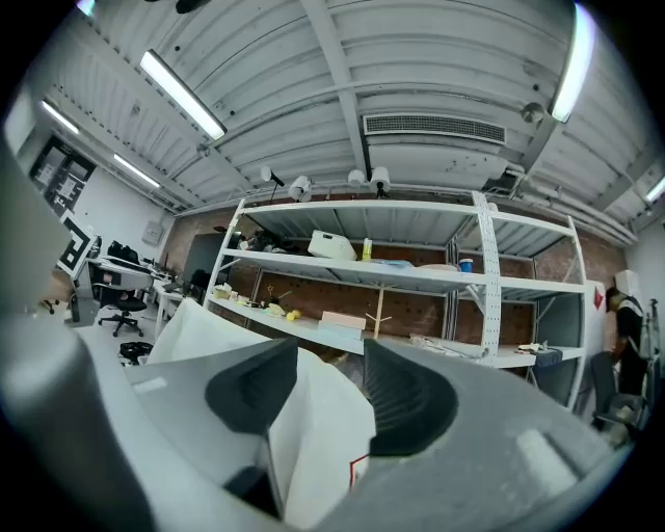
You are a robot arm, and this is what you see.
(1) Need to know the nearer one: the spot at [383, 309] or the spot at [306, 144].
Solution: Pretty sure it's the spot at [383, 309].
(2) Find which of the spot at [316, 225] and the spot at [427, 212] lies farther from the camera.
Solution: The spot at [316, 225] is further away.
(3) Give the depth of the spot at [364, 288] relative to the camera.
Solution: Depth: 1.42 m.
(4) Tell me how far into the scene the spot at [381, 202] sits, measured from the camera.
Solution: The spot at [381, 202] sits about 0.90 m away.
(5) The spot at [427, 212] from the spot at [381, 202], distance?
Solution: ~0.31 m
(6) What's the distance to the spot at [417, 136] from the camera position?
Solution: That's 1.02 m.
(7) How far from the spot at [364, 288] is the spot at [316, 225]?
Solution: It comes to 0.71 m.
